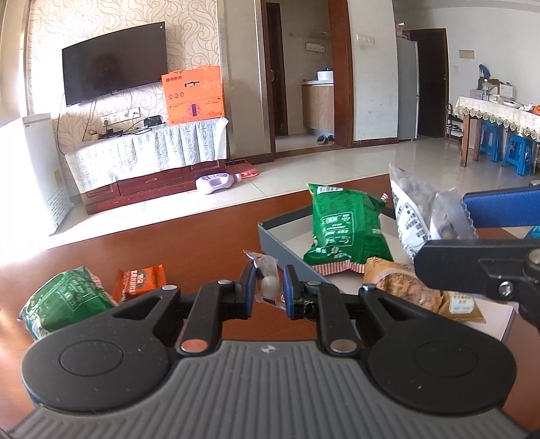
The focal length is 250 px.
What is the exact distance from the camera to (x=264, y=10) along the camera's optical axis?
1.818 meters

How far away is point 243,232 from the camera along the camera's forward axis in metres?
0.384

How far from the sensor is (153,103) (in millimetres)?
1869

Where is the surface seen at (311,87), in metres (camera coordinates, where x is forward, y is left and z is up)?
(3.369, -0.611, 1.798)

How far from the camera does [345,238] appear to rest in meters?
0.252

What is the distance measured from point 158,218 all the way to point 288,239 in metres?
1.363

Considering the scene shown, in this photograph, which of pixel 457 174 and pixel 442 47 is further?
pixel 442 47

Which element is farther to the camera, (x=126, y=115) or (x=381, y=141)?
(x=381, y=141)

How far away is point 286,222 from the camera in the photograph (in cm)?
34.2

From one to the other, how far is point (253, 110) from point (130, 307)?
2.329 metres

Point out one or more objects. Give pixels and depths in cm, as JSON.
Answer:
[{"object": "shallow grey tray", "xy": [270, 236], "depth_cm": 29.5}, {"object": "pale round sweet", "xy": [269, 285], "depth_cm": 13.9}, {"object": "green crisp-style bag", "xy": [344, 230], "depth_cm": 25.4}, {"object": "tan biscuit packet", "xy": [405, 287], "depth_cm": 20.1}, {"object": "reddish-brown wooden table", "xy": [203, 243], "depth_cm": 36.3}, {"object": "orange-brown packet", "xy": [142, 280], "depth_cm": 25.7}]

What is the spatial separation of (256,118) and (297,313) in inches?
91.28

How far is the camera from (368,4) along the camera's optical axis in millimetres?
2127

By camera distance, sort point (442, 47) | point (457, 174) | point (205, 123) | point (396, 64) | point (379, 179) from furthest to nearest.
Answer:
point (442, 47) → point (396, 64) → point (457, 174) → point (205, 123) → point (379, 179)

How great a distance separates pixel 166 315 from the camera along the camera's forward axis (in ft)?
0.262

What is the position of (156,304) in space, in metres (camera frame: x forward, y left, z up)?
(0.085, 0.043, -0.036)

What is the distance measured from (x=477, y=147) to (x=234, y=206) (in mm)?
3310

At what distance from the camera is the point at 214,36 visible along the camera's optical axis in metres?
1.810
